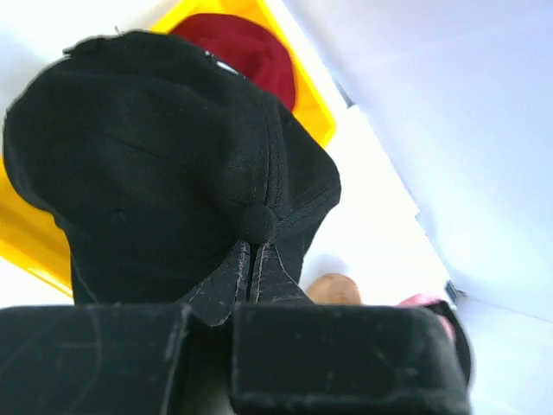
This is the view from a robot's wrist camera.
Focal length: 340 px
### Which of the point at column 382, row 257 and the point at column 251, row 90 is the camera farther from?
the point at column 382, row 257

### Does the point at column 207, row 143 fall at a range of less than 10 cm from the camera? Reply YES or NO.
NO

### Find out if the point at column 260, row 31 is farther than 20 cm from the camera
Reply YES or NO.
YES

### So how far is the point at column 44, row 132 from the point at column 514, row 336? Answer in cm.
111 cm

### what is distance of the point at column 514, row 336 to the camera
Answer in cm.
88 cm

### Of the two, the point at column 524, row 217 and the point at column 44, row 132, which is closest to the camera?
the point at column 44, row 132

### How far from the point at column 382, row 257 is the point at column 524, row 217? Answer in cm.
26 cm

